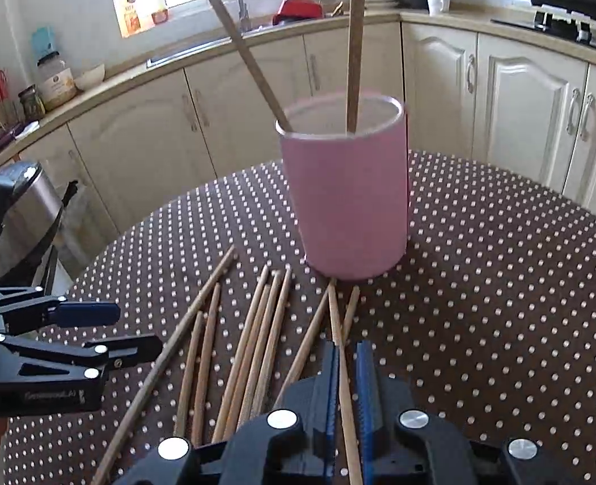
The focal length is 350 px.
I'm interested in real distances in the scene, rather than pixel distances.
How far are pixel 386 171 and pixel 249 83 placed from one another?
1.086 m

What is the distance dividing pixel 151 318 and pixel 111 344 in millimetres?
84

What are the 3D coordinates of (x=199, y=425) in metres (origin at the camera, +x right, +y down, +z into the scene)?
(-0.062, 0.106, 0.181)

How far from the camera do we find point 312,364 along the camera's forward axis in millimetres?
202

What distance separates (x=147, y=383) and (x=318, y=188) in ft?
0.558

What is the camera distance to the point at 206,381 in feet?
0.672

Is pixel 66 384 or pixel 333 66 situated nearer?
pixel 66 384

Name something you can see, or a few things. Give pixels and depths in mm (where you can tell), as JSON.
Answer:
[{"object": "cup", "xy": [351, 203], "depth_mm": 207}, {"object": "steel appliance", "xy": [28, 220]}]

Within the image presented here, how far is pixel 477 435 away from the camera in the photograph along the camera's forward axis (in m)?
0.144

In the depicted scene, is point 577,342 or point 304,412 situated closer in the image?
point 304,412

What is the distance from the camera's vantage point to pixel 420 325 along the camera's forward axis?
0.206 meters

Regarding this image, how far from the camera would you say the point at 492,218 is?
262mm

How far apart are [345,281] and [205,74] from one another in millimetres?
1056

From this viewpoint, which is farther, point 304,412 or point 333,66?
point 333,66

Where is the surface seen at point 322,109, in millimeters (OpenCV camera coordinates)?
(16, -94, 236)

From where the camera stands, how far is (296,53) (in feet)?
3.717

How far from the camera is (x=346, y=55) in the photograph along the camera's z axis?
3.954ft

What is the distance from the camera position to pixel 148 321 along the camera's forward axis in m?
0.256
